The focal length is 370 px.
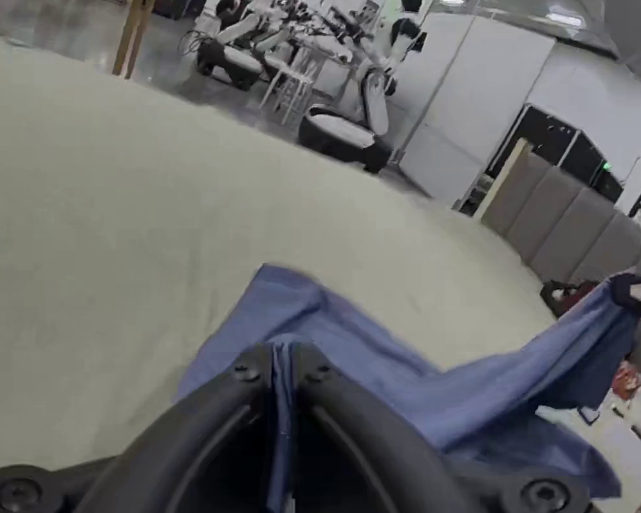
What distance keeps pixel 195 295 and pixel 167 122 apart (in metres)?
0.522

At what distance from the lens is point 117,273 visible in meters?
0.335

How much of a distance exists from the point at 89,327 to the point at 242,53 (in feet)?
12.192

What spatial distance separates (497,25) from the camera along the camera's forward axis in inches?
104.05

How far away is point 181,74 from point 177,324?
3.432 m

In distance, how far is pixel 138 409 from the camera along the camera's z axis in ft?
0.803

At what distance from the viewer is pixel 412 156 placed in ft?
11.419

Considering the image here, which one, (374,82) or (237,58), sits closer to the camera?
(374,82)

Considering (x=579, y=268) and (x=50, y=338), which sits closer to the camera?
(x=50, y=338)

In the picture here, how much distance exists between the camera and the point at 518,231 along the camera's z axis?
123.4 centimetres

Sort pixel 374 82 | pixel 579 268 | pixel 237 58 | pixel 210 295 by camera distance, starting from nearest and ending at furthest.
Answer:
pixel 210 295 < pixel 579 268 < pixel 374 82 < pixel 237 58

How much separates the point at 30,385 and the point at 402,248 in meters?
0.703

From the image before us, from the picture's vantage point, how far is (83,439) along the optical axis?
20.1 cm

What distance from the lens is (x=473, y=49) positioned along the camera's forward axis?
9.431 ft

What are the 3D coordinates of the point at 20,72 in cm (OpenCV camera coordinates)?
(-65.2, -37.4, 53.8)

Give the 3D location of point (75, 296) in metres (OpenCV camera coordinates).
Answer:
(-0.220, 0.045, 0.284)

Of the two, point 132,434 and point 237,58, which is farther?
point 237,58

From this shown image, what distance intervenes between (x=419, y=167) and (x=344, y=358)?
3.273m

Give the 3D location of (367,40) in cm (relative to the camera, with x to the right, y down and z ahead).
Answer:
(34.3, -139.5, 209.5)

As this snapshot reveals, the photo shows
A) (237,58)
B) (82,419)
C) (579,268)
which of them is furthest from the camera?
(237,58)

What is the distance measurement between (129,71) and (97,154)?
191.2 centimetres

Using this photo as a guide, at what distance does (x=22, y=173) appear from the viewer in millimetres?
349

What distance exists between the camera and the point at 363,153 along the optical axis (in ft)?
8.460
